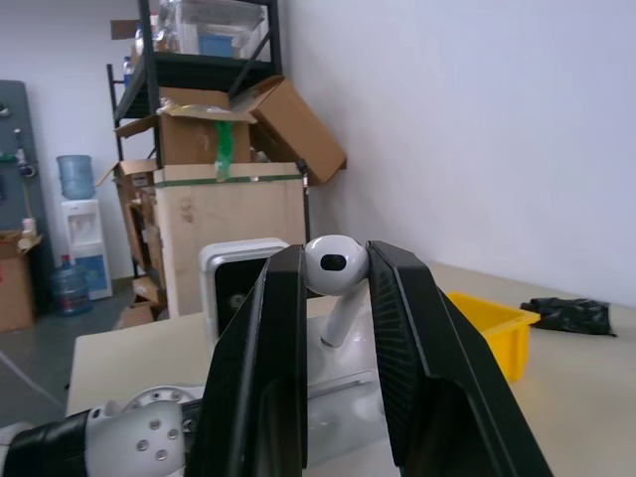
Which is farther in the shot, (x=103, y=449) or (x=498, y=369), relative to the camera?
(x=103, y=449)

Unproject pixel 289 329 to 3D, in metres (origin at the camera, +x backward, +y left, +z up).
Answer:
(-0.064, 0.004, -0.015)

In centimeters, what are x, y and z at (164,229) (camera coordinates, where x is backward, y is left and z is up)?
(-102.9, 38.9, 2.4)

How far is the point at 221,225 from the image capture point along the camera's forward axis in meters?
1.059

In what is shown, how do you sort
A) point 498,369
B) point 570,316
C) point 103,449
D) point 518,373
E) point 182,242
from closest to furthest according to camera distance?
point 498,369 → point 103,449 → point 518,373 → point 570,316 → point 182,242

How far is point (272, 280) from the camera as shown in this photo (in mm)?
74

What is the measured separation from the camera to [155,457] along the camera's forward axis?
231mm

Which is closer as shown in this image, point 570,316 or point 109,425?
point 109,425

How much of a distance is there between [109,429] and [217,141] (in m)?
0.959

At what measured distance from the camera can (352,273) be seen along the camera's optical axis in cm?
9.7

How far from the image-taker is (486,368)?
0.062m

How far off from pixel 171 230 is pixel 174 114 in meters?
0.304

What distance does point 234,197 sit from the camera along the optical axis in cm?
107.1

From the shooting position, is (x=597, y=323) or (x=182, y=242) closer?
(x=597, y=323)

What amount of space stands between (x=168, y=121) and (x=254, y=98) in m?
0.330

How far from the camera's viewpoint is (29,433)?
242 millimetres

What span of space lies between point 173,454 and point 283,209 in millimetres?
931

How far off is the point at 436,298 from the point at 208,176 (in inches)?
40.31

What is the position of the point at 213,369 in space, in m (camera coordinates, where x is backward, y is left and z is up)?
(-0.062, 0.016, -0.021)

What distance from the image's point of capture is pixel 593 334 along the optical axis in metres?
0.602

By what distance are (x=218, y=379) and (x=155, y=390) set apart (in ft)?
0.788

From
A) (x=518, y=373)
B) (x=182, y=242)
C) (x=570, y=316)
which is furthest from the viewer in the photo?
(x=182, y=242)

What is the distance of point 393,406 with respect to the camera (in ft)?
0.227
